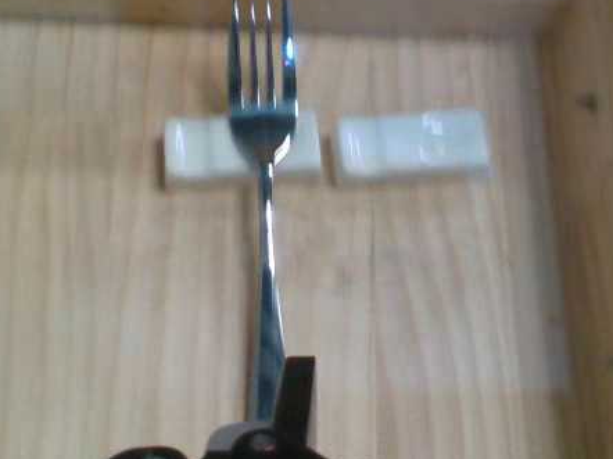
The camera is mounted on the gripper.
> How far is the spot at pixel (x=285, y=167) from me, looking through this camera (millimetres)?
400 mm.
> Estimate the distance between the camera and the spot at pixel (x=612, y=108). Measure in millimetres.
368 mm.
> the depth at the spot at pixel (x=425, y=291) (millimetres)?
394 mm.
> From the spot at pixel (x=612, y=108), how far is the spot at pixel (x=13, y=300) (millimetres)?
280 mm.
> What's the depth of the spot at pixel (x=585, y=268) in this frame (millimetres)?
386 mm.
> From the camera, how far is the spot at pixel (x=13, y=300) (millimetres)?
383 mm.
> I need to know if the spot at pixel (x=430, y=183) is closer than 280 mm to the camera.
No.
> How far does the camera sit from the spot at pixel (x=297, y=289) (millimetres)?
391 mm.
